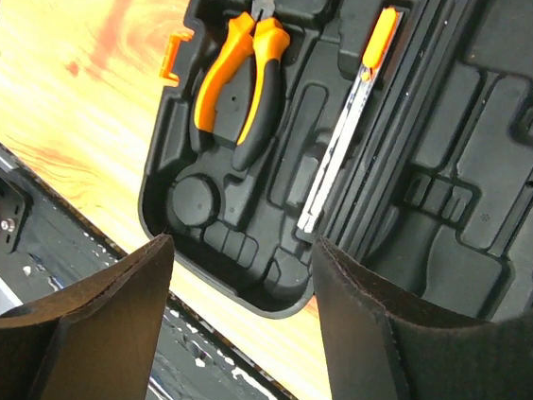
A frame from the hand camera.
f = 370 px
Quick check: if the gripper pushes 20 millimeters straight ahead, do the fingertips go beyond the case at 445,200? no
Up or down: where is the pliers at 269,42 in the image relative to the case at 445,200? up
Left or right: which way does the case at 445,200 travel to reach the pliers at 269,42 in this shot? left
After a forward step of 220 millimeters, would the gripper's fingertips sit beyond the pliers at 269,42? yes
